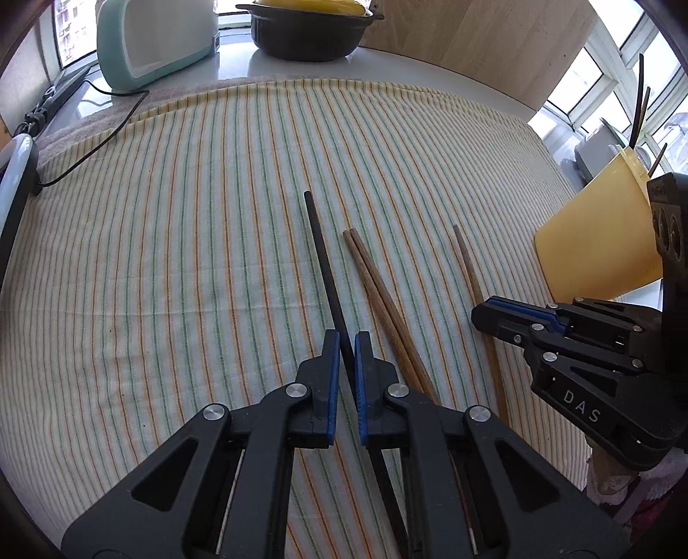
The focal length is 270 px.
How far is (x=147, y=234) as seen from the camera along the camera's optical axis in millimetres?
125

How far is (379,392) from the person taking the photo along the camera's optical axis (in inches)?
3.22

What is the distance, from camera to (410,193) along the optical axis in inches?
7.34

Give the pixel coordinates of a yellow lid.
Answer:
[315,6]

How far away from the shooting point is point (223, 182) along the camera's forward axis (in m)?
0.151

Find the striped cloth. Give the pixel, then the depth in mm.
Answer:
(171, 257), 125 mm

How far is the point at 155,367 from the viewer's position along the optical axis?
102 mm

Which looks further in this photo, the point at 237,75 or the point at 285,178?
the point at 237,75

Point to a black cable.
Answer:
(110,137)

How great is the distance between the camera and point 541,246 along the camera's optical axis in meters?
0.199

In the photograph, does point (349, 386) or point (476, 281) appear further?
point (476, 281)

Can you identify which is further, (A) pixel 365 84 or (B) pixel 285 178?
(A) pixel 365 84

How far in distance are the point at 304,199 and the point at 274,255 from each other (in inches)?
1.68

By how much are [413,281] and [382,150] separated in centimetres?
11.3

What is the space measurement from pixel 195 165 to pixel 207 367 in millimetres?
131

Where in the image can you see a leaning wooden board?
(494, 43)

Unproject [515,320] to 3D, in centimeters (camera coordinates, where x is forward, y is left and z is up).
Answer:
(12.8, -9.8, -2.8)

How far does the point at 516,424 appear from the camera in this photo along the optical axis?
0.137m

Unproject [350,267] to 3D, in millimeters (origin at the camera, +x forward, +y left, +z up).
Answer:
(150, -3, 3)

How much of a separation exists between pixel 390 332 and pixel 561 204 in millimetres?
335

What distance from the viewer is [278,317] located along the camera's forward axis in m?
0.130

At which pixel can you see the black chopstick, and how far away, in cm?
(323,257), 14.6 cm

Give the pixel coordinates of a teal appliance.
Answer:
(150,38)
